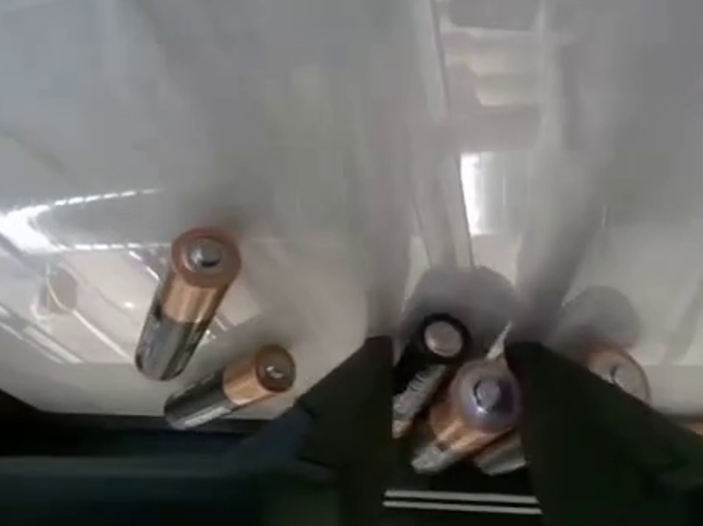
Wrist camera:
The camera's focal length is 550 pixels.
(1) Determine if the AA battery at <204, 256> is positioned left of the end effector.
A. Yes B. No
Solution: A
